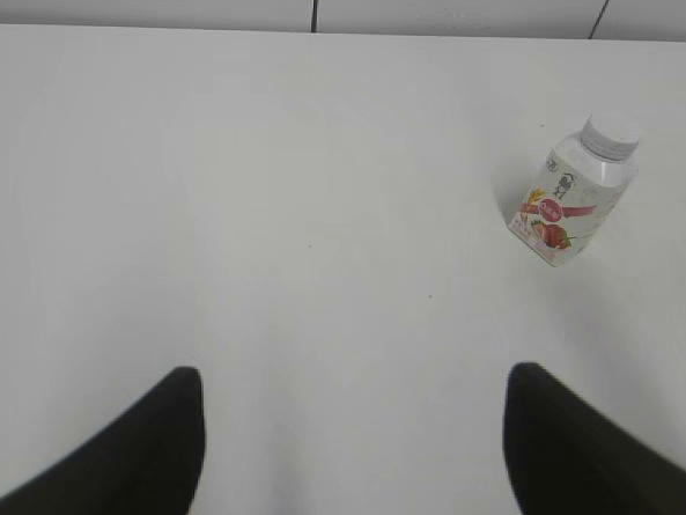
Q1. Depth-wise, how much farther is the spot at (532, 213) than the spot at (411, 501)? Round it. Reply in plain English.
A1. 13 cm behind.

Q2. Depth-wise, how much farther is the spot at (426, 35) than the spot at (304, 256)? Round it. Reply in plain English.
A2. 29 cm behind.

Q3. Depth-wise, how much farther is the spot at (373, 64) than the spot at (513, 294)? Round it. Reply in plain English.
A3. 21 cm behind.

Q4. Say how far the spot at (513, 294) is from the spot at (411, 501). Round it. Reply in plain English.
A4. roughly 19 cm

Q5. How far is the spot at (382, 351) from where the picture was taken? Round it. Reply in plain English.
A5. About 41 cm.

